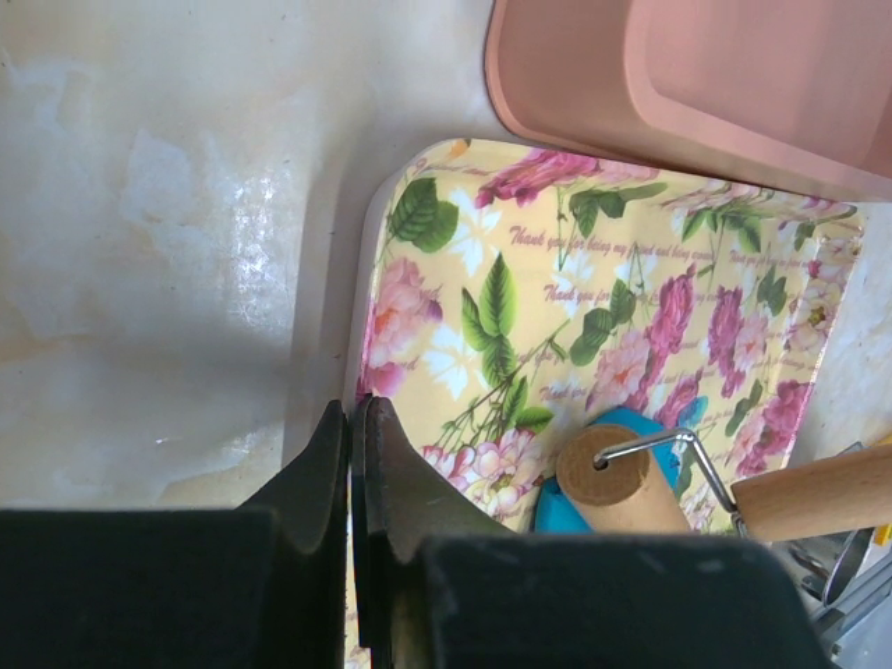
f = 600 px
> From the camera's view, would pushing the wooden roller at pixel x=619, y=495 on its right side make it slide toward the wooden rolling pin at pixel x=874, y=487?
no
> If you pull the wooden roller toward the centre of the photo, on which side of it are you, left or right?
left
> Gust hitting the wooden rolling pin on its centre-facing side: would it move left or right in the photo?
right
